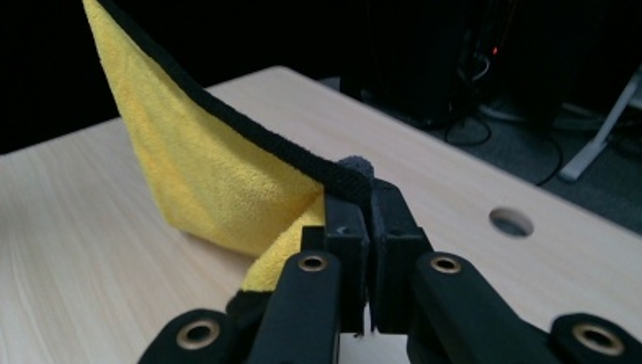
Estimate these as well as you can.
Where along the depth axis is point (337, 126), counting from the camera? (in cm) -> 58.0
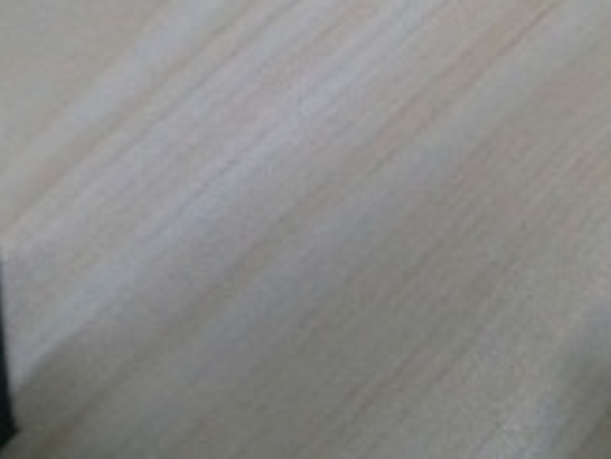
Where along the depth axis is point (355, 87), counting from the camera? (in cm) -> 12.6
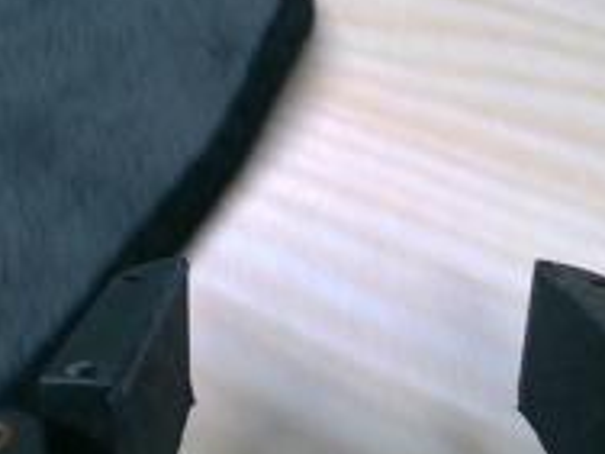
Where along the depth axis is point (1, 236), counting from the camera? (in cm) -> 14.1
